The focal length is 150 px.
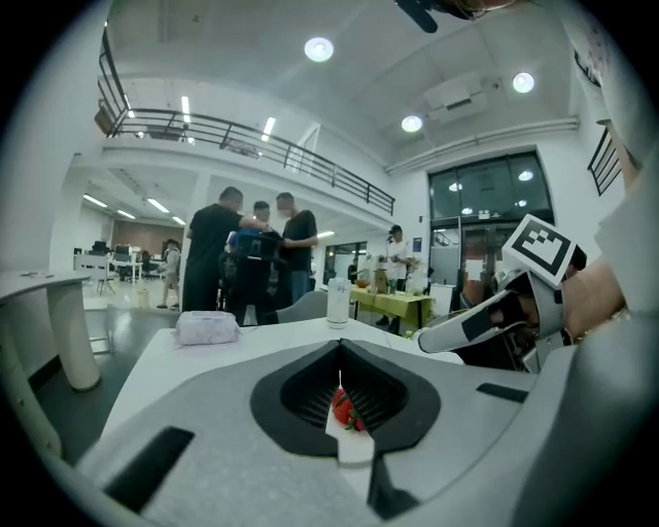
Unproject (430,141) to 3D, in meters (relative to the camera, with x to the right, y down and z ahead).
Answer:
(3.152, -4.014, 3.817)

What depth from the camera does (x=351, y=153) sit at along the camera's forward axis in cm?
423.1

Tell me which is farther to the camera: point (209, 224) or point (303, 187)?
point (303, 187)

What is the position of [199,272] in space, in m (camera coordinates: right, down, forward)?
(-1.113, 0.066, 1.052)

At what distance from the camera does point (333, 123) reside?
3.540 metres

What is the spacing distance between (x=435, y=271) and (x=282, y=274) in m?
4.697

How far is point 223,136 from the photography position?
222.1 cm

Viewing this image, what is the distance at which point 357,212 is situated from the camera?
4.114m

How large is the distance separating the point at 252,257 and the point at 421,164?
583.6 centimetres

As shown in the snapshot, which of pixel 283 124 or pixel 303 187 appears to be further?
pixel 283 124

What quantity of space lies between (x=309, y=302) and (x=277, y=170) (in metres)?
2.757

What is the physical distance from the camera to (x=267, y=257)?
1089 millimetres

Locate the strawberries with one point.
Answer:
(343,407)

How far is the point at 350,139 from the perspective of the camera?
4.022 m

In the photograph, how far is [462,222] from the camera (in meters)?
3.713

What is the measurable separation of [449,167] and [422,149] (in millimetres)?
1071

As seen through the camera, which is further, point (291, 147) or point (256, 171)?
point (291, 147)

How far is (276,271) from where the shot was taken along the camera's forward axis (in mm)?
1184
